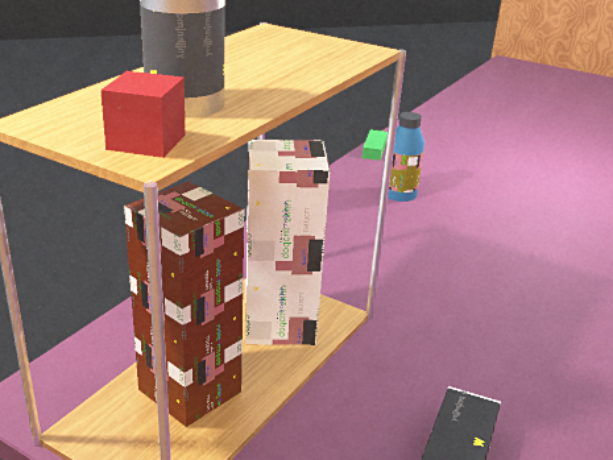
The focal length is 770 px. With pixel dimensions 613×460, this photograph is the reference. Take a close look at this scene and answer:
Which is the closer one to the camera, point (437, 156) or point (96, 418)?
point (96, 418)

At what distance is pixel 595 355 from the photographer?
0.83 metres

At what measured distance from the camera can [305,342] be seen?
0.80 m

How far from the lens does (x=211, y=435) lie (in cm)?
68.0

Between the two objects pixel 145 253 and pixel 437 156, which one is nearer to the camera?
pixel 145 253

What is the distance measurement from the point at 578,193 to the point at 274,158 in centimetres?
63.0

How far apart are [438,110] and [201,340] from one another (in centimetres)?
93.1

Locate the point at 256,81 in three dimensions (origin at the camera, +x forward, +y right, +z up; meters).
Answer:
(0.626, -0.041, 0.121)

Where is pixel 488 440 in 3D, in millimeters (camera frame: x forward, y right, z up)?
(656, 154, -180)

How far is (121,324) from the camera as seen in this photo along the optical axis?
0.83 metres

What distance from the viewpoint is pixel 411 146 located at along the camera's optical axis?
108.3cm

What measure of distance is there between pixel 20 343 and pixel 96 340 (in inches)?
7.69

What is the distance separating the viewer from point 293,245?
2.437 feet

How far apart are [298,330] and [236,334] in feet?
0.38

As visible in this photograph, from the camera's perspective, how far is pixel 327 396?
29.43 inches

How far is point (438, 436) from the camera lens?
657 millimetres

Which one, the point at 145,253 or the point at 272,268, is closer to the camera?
the point at 145,253
